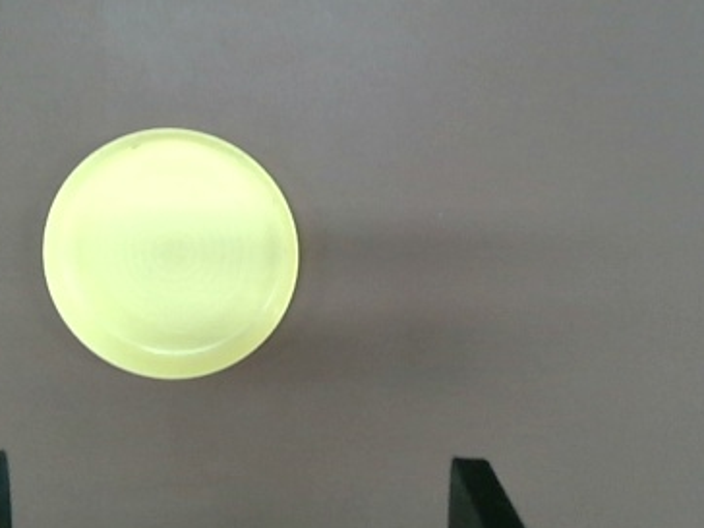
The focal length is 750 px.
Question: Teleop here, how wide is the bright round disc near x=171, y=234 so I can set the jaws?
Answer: 18.6cm

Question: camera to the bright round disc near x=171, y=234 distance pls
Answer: 55.7cm

